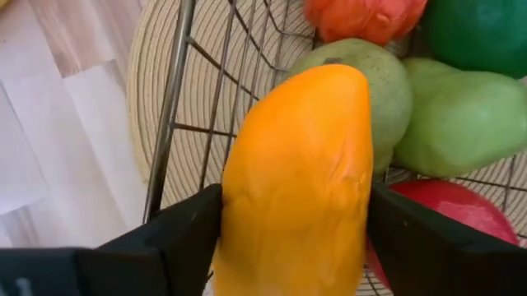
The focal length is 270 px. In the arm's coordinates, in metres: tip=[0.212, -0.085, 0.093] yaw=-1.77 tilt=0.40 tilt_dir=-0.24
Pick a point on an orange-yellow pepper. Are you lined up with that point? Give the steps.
Orange-yellow pepper: at (298, 178)
Spot straight below the gripper: (290, 194)
Gap right in the picture ≈ -0.001 m
Gap up in the picture ≈ 0.008 m
Picture right, in the arm's axes = (cos(yaw), sin(yaw)) = (cos(-1.77), sin(-1.77)) = (-0.198, -0.980)
Picture up, in the arm's axes = (-sin(yaw), cos(yaw)) = (0.980, -0.198)
Move = gap right × picture right + gap up × picture up = -0.001 × (-0.198, -0.980) + 0.008 × (0.980, -0.198) = (0.008, -0.001) m
Target = tip + move = (0.212, -0.085) + (0.008, -0.001) = (0.220, -0.086) m
Length of the move = √(0.008² + (-0.001)²) = 0.008 m
Lined up (within 0.02 m)? 0.008 < 0.02, so yes
